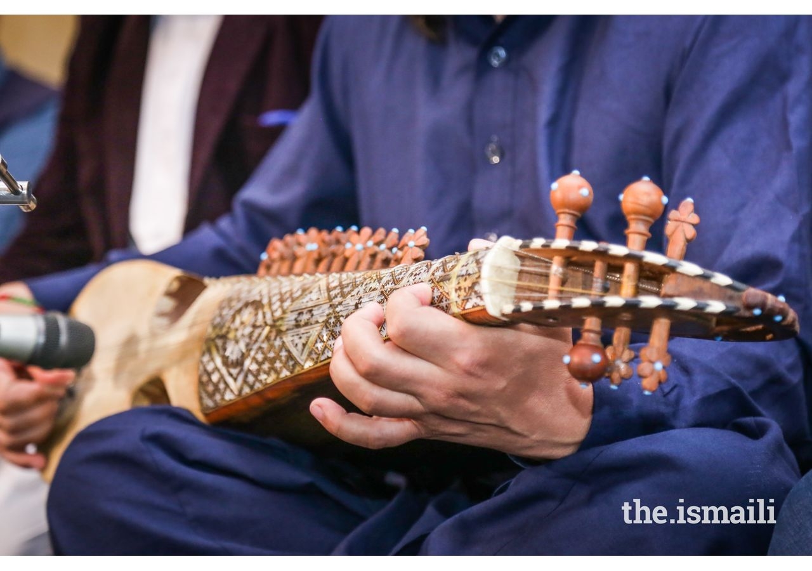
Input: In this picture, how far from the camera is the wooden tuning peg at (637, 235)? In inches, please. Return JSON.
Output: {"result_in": 32.0}
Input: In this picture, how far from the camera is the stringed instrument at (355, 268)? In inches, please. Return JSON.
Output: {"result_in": 39.2}
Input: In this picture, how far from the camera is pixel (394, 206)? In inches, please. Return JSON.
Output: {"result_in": 47.6}
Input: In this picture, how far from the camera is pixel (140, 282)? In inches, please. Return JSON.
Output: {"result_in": 48.7}
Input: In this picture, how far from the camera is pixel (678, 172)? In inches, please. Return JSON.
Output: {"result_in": 41.3}
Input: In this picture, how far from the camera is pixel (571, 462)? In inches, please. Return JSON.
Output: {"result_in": 36.2}
